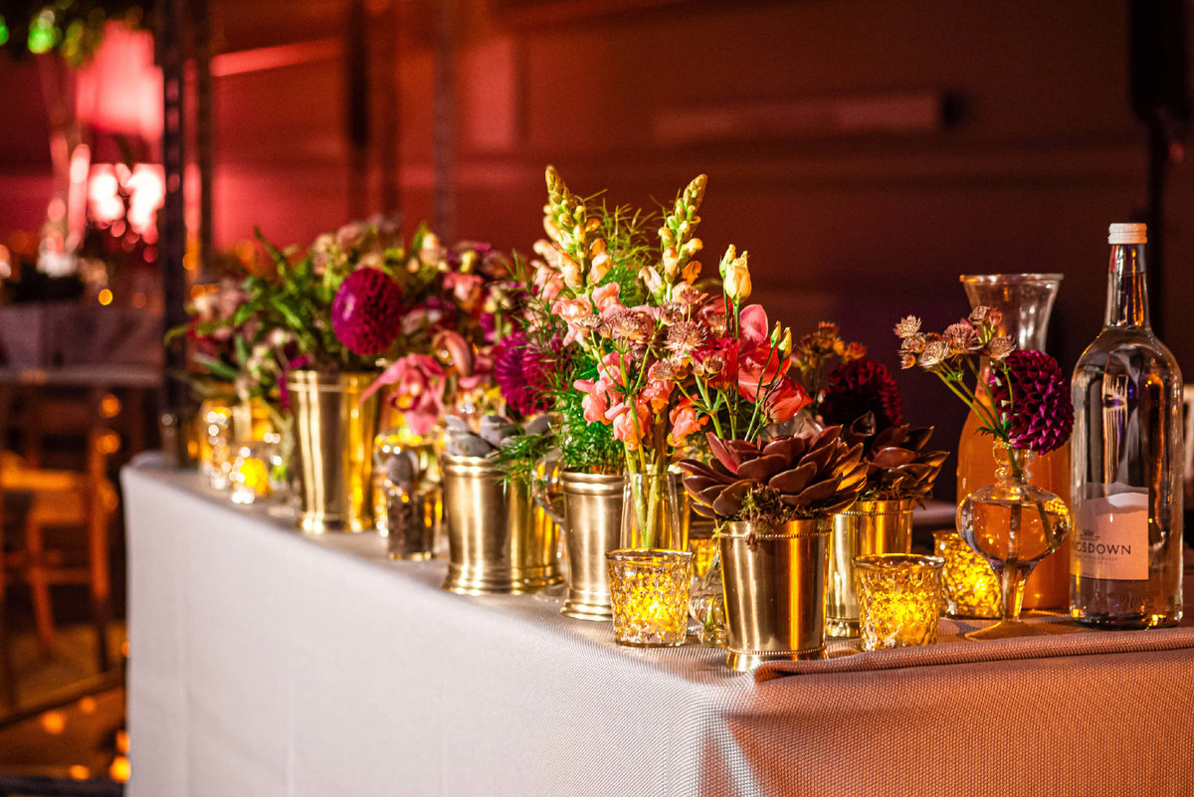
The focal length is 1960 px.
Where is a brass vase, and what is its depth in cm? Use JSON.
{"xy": [333, 449], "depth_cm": 203.7}
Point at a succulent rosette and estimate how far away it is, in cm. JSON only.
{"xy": [777, 479], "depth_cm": 136.1}
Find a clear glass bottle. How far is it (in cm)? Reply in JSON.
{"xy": [1127, 461], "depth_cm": 145.3}
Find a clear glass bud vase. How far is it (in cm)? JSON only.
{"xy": [1013, 532], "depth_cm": 146.3}
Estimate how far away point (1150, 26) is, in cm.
271.6
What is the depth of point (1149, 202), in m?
2.741
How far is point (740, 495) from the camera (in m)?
1.373
